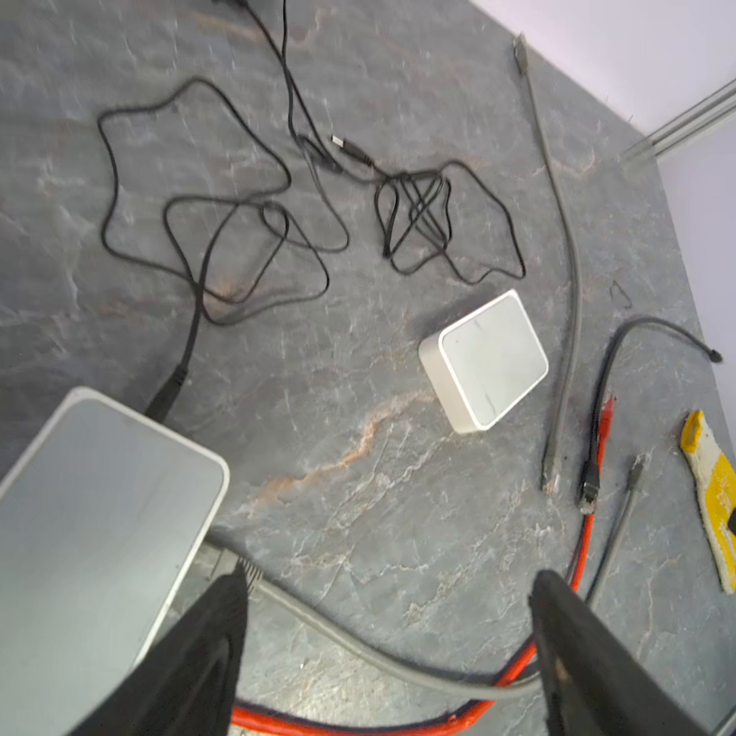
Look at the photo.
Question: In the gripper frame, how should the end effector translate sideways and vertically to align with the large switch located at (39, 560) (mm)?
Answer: left: 120 millimetres, then down: 37 millimetres

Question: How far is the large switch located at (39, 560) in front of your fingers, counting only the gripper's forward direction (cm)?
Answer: 4.2 centimetres

